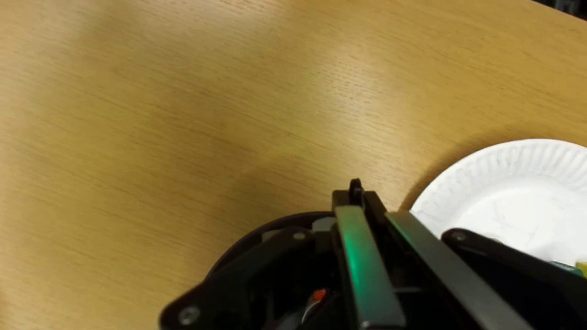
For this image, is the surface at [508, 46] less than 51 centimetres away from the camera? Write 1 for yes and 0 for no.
1

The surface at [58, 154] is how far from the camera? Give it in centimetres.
About 27.0 centimetres

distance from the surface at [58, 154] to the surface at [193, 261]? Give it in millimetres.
About 139 millimetres

